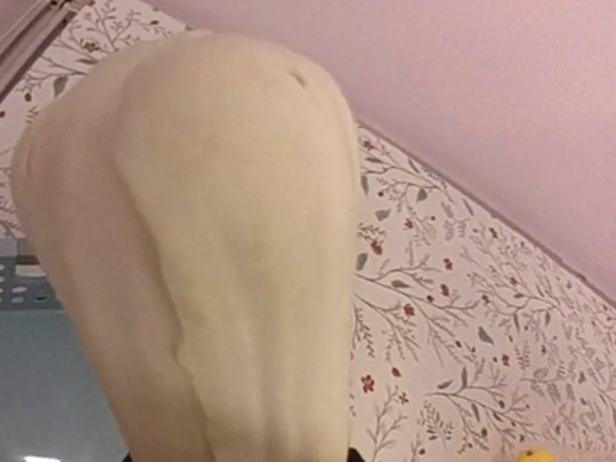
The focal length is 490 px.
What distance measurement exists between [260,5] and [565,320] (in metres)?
0.640

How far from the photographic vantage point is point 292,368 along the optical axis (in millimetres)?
64

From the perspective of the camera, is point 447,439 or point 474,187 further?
point 474,187

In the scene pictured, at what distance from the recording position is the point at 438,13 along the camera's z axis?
507 millimetres

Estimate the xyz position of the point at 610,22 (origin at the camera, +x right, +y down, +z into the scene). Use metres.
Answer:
(0.365, -0.238, 0.477)

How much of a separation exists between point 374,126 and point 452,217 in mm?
158

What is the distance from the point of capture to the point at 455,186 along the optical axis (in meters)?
0.691

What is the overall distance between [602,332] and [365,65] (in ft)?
2.082

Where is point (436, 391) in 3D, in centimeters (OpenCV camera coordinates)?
(13.5, 16.3, 48.0)

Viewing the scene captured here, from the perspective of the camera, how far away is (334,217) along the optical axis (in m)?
0.064

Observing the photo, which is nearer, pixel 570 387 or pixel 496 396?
pixel 496 396

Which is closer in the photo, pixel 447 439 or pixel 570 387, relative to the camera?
pixel 447 439

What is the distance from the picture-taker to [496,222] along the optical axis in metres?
0.707

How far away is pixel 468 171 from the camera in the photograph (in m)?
0.690

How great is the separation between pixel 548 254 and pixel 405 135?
343mm

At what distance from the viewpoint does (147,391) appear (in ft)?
0.206

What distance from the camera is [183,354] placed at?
5.9 centimetres

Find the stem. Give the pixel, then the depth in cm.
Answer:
(210,315), 5.9 cm
